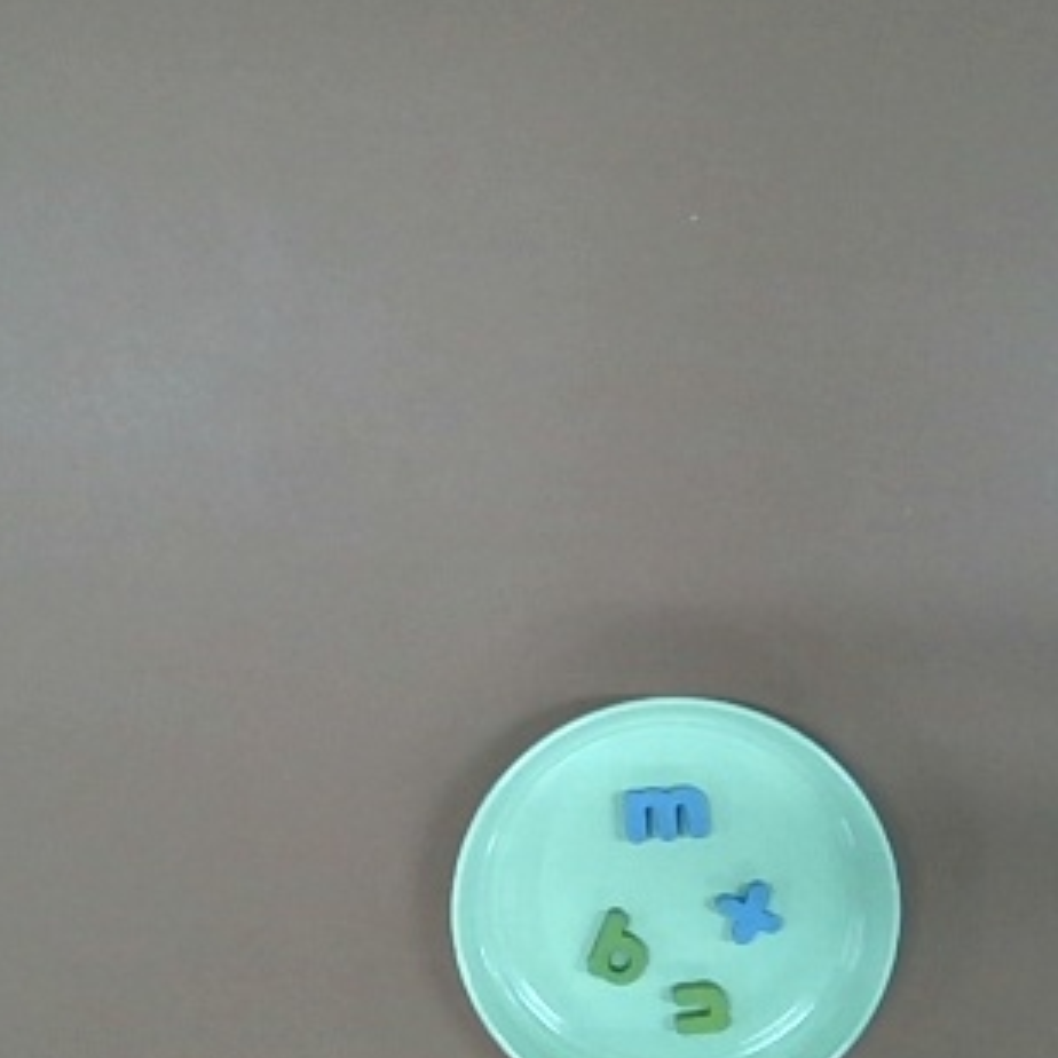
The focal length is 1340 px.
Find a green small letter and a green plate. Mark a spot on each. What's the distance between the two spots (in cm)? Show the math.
Green small letter: pixel (705, 1004), depth ≈ 61.7 cm
Green plate: pixel (674, 901), depth ≈ 61.7 cm
Difference across the image ≈ 5.0 cm
Depth difference = 61.7 - 61.7 = 0.0 cm
Total distance = sqrt(difference across the image^2 + depth difference^2) = sqrt(5.0^2 + 0.0^2) = 5.0 cm
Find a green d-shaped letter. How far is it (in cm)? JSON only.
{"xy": [620, 953], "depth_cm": 61.8}
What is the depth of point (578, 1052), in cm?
62.4
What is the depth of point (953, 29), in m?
0.564
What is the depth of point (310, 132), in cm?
58.5
